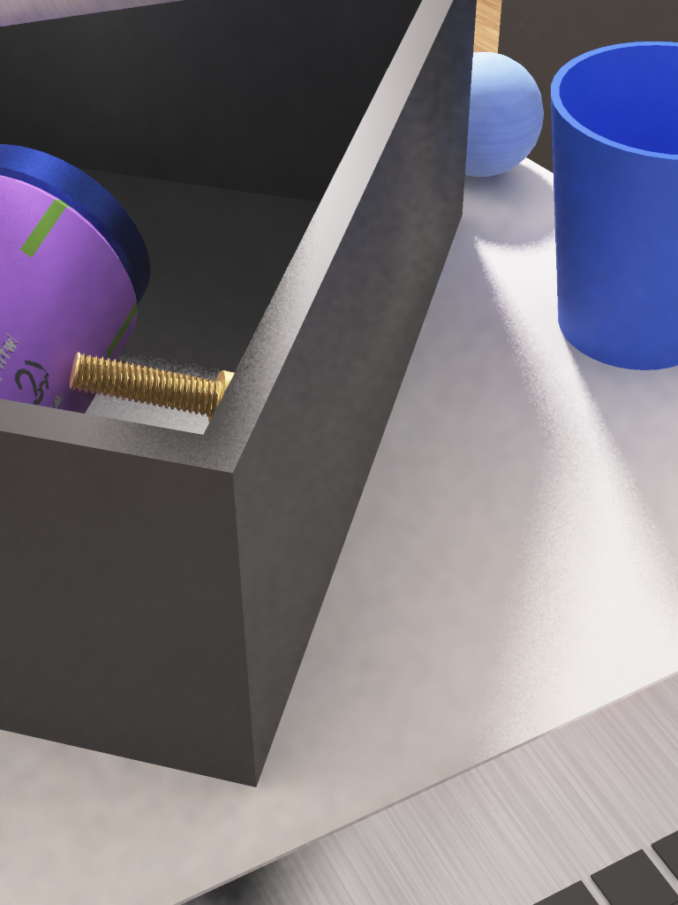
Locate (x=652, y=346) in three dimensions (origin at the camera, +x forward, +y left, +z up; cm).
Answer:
(50.9, -11.6, 3.9)

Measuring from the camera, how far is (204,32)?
1.838 ft

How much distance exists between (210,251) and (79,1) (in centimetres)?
16.4

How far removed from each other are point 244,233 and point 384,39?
0.099 metres

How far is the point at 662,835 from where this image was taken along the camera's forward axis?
359 mm

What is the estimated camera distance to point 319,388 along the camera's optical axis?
1.230 ft

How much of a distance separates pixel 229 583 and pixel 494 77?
13.03 inches

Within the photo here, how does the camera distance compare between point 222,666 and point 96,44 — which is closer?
point 222,666

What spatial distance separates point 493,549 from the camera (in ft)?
1.479

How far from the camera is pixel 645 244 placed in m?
0.473

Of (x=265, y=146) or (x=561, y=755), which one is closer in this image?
(x=561, y=755)

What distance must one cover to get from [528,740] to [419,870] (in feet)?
0.171

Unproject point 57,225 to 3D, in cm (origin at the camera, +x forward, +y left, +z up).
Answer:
(42.7, 8.7, 7.0)

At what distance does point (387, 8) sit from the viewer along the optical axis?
53.3 cm

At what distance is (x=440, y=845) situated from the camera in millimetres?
357

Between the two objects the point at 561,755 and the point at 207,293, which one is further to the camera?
the point at 207,293

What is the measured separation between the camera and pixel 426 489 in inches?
18.58
